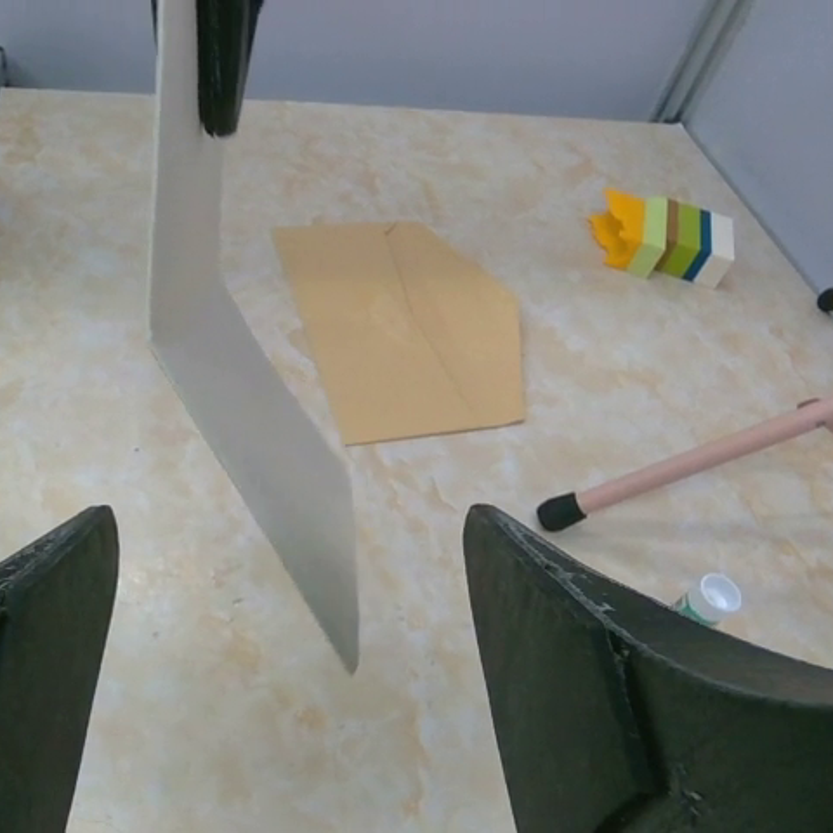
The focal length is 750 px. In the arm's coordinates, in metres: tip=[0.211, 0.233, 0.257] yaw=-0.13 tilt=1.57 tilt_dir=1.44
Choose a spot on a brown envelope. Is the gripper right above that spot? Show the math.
Brown envelope: at (410, 316)
Where the gripper would land: (210, 817)
Error right in the picture ≈ 0.120 m
Error up in the picture ≈ 0.340 m
Picture right, in the arm's axes = (cos(yaw), sin(yaw)) = (cos(-0.13), sin(-0.13)) = (0.992, -0.130)
Picture up, in the arm's axes = (-sin(yaw), cos(yaw)) = (0.130, 0.992)
Move = error right × picture right + error up × picture up = 0.120 × (0.992, -0.130) + 0.340 × (0.130, 0.992) = (0.163, 0.322) m
Goal = tip + move = (0.211, 0.233) + (0.163, 0.322) = (0.374, 0.555) m
Length of the move = √(0.163² + 0.322²) = 0.361 m
Lined up (within 0.02 m)? 0.361 ≥ 0.02, so no
